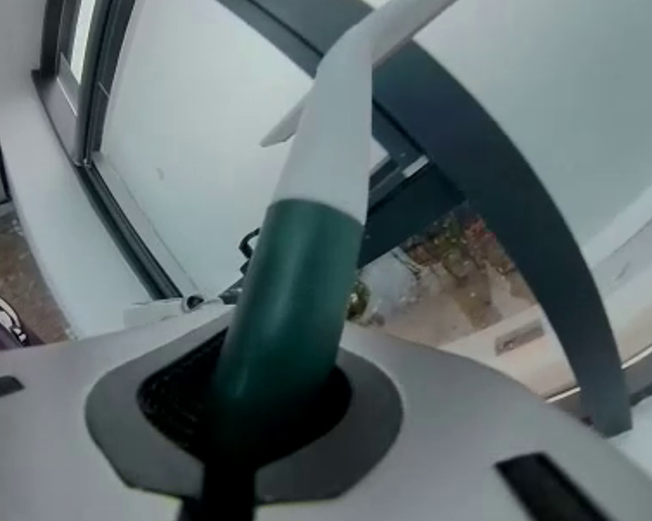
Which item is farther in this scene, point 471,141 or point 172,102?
point 172,102

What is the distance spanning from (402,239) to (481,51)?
267 mm

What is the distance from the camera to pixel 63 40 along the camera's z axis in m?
0.52

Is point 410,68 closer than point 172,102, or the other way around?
point 410,68

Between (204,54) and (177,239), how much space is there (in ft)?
1.84

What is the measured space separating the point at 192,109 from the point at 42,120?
3.093 ft

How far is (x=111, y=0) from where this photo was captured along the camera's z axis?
0.27 m

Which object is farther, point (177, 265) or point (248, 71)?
point (177, 265)

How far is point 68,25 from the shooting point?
468mm

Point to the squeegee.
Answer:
(320, 179)

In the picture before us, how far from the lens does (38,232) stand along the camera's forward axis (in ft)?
1.77

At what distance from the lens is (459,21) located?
23.6cm

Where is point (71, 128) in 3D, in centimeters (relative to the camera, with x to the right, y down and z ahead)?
(-106.0, -49.5, 66.7)

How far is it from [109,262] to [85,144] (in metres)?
0.44

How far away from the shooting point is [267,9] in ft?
0.76

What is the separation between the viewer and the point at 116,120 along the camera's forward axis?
588 millimetres

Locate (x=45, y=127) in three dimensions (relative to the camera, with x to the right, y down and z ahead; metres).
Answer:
(-1.171, -0.489, 0.598)

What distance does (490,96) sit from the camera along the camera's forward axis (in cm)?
27.8
